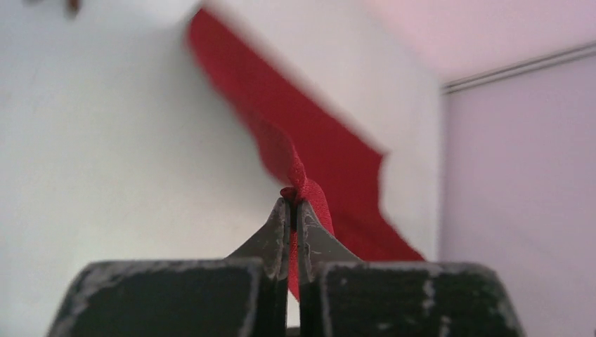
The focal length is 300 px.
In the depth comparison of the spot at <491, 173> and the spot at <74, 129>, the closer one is the spot at <74, 129>.
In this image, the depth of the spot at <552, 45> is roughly 77 centimetres.
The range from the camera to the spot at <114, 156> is 36 centimetres.
